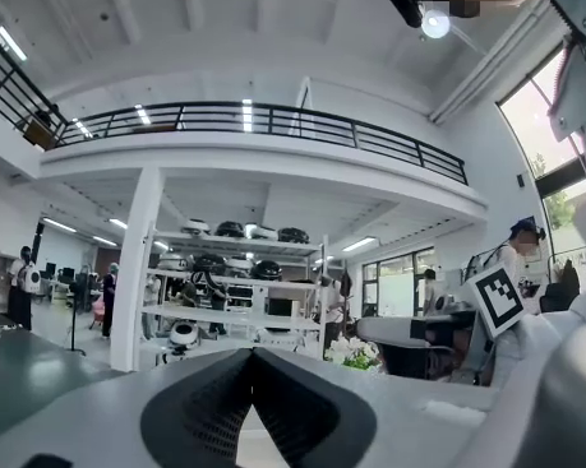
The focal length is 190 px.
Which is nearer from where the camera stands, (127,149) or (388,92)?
(127,149)

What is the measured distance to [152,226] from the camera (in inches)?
70.95

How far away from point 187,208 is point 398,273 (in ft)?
19.348

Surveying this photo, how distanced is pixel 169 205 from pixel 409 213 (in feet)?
15.498

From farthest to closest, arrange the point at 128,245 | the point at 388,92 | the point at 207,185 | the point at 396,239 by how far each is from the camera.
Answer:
the point at 396,239 > the point at 388,92 > the point at 207,185 > the point at 128,245

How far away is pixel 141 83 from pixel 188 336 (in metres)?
6.511

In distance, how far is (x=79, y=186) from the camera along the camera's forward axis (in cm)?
225.8

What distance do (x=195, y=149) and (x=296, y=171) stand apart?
1.228 metres

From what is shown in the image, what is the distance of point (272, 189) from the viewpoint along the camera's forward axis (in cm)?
280.1

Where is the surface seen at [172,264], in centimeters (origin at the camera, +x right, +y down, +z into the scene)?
(-123.7, 31.1, 173.3)

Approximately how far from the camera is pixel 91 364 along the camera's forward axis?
3.688ft

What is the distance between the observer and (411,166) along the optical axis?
2611 millimetres

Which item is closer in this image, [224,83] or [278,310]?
[278,310]

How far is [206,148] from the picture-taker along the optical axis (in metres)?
2.057

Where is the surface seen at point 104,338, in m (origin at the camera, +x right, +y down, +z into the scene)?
(-3.647, 2.071, 2.339)

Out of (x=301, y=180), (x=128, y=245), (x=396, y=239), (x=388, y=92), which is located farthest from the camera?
(x=396, y=239)

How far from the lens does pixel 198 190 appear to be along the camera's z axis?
2.986m

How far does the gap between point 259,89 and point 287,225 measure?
3895 mm

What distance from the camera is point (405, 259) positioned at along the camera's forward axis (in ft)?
17.448

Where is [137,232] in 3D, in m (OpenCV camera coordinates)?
(-1.642, -0.041, 1.641)

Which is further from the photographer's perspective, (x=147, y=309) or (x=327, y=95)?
(x=327, y=95)

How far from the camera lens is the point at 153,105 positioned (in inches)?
90.73

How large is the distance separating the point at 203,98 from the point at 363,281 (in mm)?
7509
